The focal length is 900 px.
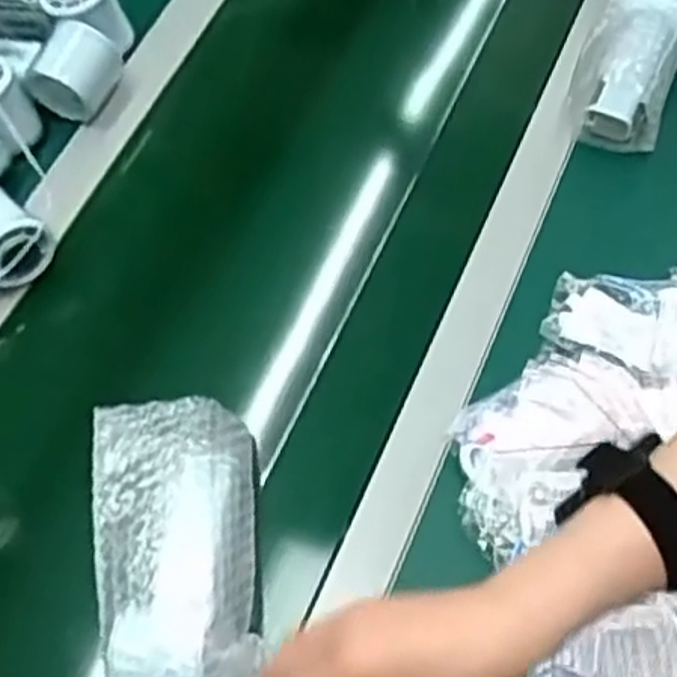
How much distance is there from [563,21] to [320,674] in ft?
6.004

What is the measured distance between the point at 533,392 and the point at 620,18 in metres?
0.329

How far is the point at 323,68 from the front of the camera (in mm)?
1261

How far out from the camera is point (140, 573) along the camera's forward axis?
1.799ft

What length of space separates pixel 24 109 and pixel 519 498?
1.688 ft

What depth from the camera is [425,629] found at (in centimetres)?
38.5

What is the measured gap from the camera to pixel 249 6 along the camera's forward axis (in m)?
1.143

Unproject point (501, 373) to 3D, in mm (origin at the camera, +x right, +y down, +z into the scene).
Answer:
(163, 35, 875)

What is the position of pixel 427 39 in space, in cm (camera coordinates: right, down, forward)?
(12.9, -40.4, 125.9)

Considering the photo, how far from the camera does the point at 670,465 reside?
402mm

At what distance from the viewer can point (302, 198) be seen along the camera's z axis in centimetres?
147.1

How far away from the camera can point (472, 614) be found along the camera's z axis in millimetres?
388

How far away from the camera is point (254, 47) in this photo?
120.9 centimetres

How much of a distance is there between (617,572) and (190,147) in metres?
1.086

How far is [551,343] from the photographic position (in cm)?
63.1

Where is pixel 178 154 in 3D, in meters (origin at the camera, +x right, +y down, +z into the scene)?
(-0.214, -0.255, 1.349)
